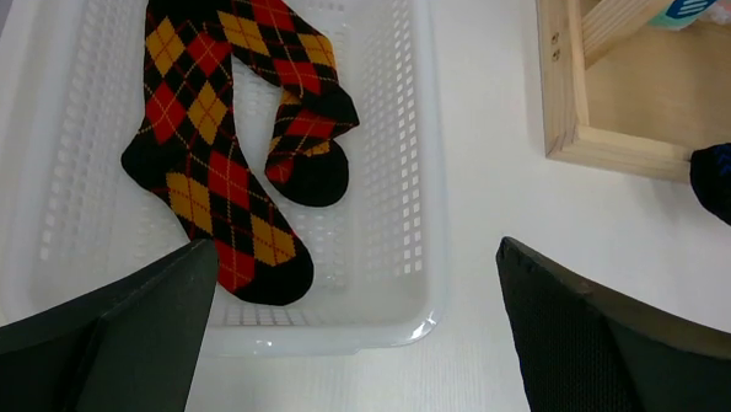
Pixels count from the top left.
Q: Determine if the end effector, advanced 30 cm along its pointing direction, would still be short of the white plastic basket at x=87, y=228.
[A] Yes
[B] No
A: [B] No
Q: how much do we shift the wrist sideways to center the fingers on the white plastic basket
[A] 18 cm left
[B] 18 cm right
A: [A] 18 cm left
